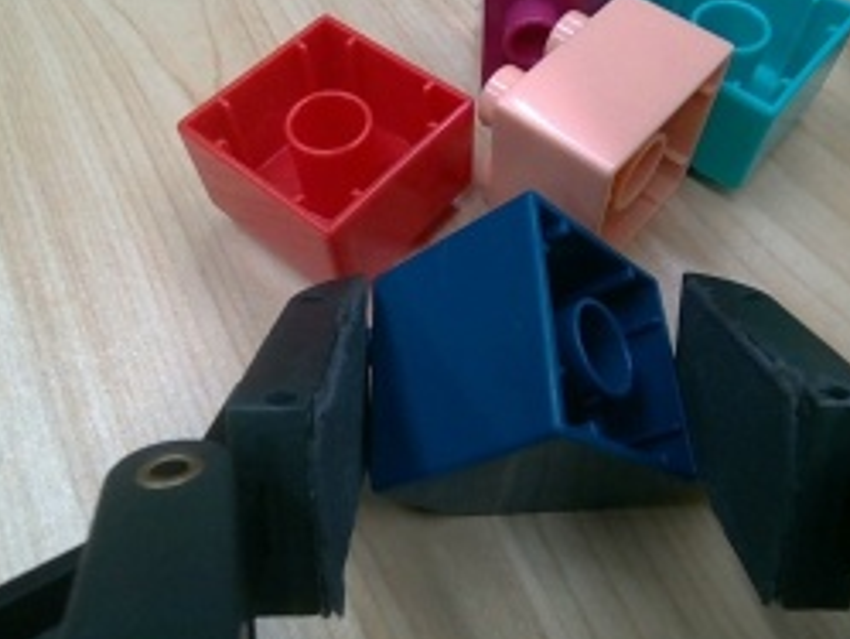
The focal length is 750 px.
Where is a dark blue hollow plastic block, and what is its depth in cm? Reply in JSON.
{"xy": [527, 360], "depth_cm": 7.0}
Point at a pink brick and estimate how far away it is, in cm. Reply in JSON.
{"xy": [605, 117], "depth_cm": 9.8}
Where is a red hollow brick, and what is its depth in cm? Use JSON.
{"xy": [329, 141], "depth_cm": 11.6}
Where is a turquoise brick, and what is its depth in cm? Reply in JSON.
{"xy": [752, 56], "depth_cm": 11.8}
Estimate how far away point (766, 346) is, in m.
0.075
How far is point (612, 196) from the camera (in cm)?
9.9
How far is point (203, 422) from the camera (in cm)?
10.8
